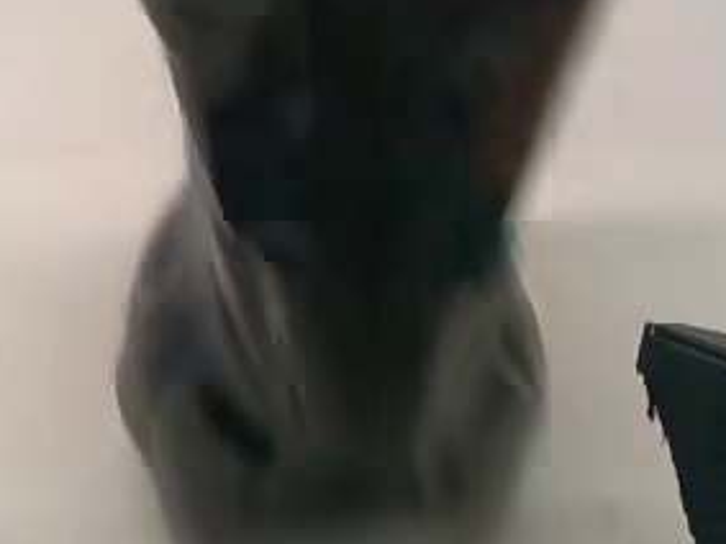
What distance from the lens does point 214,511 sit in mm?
114

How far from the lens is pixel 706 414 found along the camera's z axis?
9.7 centimetres

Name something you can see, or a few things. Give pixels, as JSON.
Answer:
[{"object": "dark drink", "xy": [337, 234]}]

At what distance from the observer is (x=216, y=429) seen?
0.350 feet

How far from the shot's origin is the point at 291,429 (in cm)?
10.0
